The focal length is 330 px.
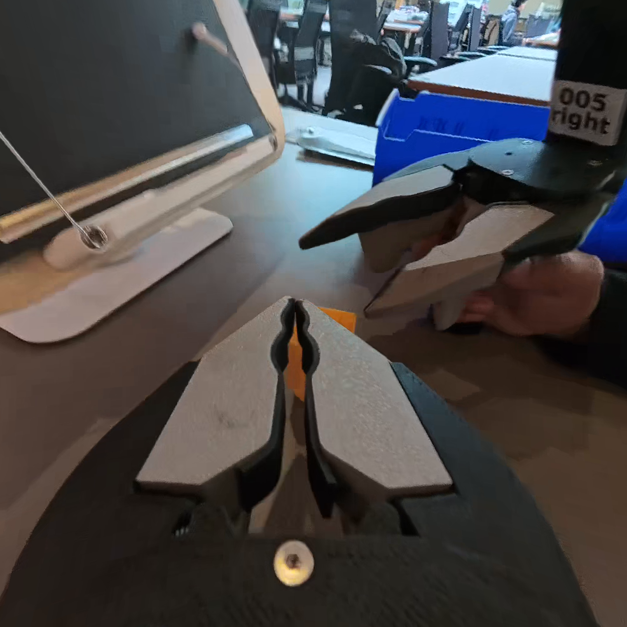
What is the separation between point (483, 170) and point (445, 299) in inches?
3.33

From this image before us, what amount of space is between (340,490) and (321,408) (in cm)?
1.9

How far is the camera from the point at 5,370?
20.2 cm

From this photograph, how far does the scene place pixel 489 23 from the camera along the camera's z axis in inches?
200.28

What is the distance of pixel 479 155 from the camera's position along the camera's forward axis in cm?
20.9

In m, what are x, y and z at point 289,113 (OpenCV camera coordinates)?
(-0.057, -0.448, 0.776)

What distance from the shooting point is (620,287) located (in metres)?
0.23

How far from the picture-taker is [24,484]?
0.15 metres

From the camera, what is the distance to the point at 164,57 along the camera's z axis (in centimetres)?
22.9

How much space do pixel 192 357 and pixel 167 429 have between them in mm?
162

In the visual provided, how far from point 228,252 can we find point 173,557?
30.5cm

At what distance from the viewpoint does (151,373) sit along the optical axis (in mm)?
212

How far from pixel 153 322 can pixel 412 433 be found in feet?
0.74

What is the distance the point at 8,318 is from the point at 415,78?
1.79 meters

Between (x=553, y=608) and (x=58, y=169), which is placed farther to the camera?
(x=58, y=169)

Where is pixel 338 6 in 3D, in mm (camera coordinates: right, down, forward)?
(123, -1591, 1837)

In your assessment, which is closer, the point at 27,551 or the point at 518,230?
the point at 27,551

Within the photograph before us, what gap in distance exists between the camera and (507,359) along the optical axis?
254mm

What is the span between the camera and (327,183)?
0.48m

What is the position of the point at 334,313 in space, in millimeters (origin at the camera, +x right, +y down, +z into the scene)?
(11, 1, 189)
